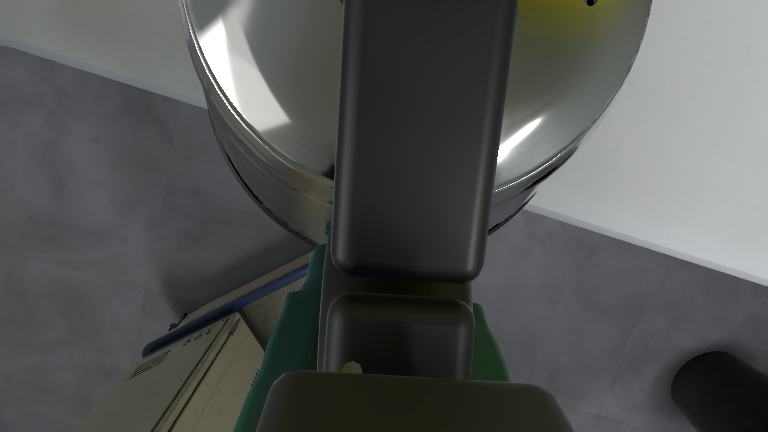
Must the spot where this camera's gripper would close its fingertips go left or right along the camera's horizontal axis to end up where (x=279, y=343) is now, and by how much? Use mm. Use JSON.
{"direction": "left", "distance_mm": 24}

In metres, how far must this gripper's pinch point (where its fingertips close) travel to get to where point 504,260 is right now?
0.97

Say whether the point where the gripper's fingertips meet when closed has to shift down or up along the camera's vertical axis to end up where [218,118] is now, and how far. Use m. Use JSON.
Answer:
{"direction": "up", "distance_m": 0.041}

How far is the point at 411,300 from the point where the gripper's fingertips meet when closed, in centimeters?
9.7

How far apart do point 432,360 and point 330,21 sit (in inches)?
2.27

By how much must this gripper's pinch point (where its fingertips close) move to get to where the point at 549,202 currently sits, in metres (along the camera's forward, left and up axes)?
(0.097, -0.099, 0.027)

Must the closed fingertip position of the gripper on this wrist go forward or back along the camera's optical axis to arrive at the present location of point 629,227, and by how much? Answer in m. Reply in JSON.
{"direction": "forward", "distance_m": 0.101}

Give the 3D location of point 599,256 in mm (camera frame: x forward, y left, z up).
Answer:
(1085, -523, -98)

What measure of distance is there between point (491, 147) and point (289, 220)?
0.11 m

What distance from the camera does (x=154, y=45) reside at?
23.8 cm

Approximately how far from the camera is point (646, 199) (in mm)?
264

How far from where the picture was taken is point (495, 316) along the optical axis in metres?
1.12

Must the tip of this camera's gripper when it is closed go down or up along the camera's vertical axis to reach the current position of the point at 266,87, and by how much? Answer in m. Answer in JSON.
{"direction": "up", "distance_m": 0.042}

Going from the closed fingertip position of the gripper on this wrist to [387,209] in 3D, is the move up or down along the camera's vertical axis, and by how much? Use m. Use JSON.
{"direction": "up", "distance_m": 0.020}

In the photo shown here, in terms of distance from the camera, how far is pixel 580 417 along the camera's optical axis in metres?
1.20

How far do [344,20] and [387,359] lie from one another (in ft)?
0.16

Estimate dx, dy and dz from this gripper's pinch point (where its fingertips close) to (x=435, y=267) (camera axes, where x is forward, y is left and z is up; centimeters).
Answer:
(-10.1, -0.8, 1.2)

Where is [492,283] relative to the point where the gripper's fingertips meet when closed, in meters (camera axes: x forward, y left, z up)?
(0.932, -0.267, -0.147)

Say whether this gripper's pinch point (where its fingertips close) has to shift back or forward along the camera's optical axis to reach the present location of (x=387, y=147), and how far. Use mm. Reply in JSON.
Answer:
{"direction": "back", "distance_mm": 105}

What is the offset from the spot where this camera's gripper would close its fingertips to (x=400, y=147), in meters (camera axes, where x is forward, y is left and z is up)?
(-0.105, -0.003, 0.029)
